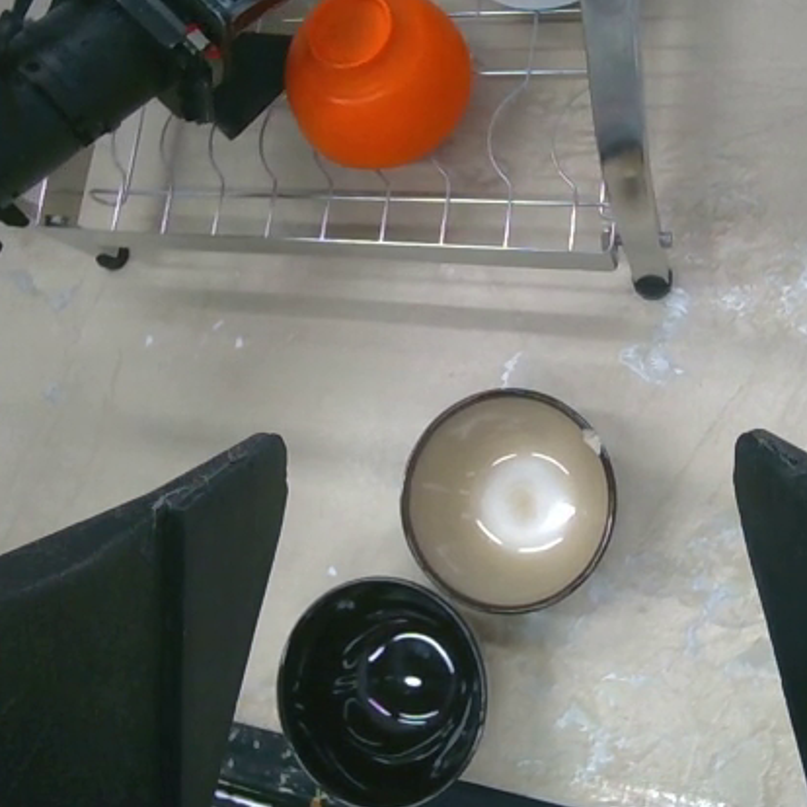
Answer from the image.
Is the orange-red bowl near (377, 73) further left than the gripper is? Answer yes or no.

Yes.

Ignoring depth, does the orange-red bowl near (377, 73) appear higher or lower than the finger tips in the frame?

Higher.

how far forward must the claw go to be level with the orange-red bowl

11.8 in.

